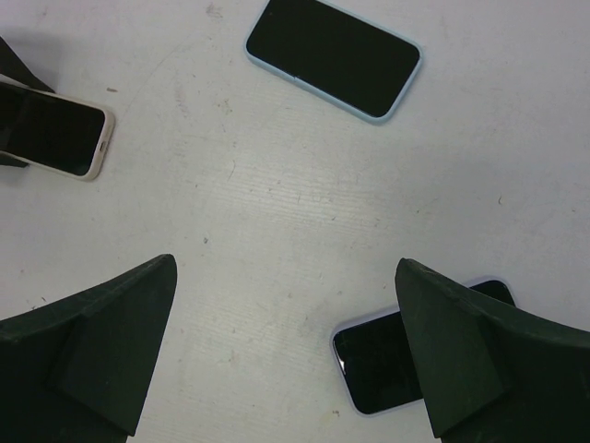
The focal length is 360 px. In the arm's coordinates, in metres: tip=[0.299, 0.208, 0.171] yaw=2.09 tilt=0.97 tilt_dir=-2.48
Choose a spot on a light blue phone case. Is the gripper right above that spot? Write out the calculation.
Light blue phone case: pixel (304, 85)
Spot straight below the gripper: (326, 258)
Offset right in the image ≈ -0.018 m
Offset up in the image ≈ 0.152 m
Image right, in the arm's axes = (cos(yaw), sin(yaw)) = (cos(2.09), sin(2.09)) = (-0.496, 0.868)
Image up, in the arm's axes = (-sin(yaw), cos(yaw)) = (-0.868, -0.496)
Move = offset right · image right + offset up · image up = -0.018 · (-0.496, 0.868) + 0.152 · (-0.868, -0.496) = (-0.123, -0.091) m
Target = tip + move = (0.299, 0.208) + (-0.123, -0.091) = (0.176, 0.117) m
Distance to move = √((-0.123)² + (-0.091)²) = 0.153 m
Lined up (within 0.02 m)? 0.153 ≥ 0.02, so no
